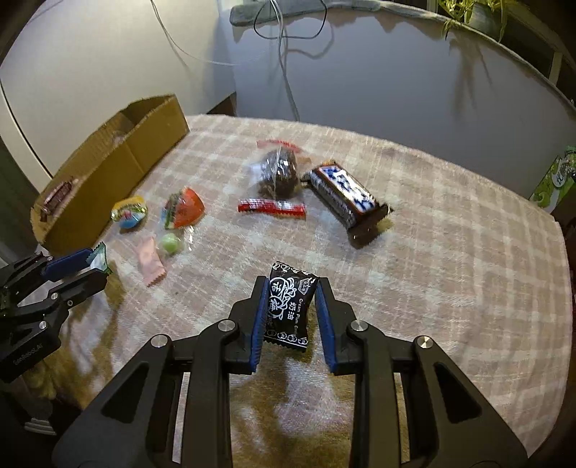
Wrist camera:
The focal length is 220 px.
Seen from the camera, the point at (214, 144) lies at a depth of 0.253 meters.
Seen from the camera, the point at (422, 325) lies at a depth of 0.123 meters.
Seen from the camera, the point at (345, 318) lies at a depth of 0.086 meters.
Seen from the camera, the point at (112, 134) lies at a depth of 0.279 meters.
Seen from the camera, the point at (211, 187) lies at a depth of 0.211 meters.
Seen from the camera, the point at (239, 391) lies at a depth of 0.110 meters.
